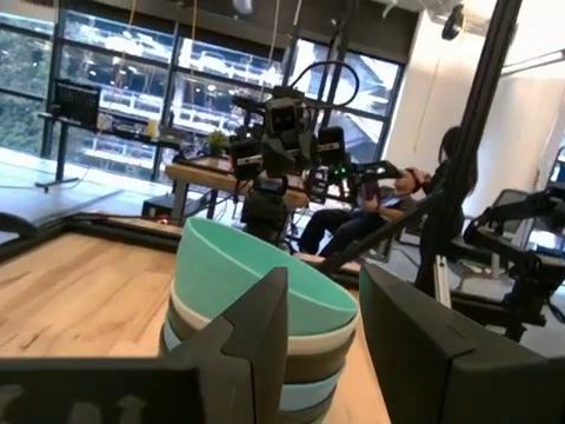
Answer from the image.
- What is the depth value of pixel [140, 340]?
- 44.5 cm
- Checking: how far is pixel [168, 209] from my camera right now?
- 266.6 cm
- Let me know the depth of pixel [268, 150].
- 59.5 cm
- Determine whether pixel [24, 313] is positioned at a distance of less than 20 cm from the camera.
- Nope
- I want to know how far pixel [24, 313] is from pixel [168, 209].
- 227.7 cm
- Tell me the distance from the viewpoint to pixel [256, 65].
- 467.1 cm
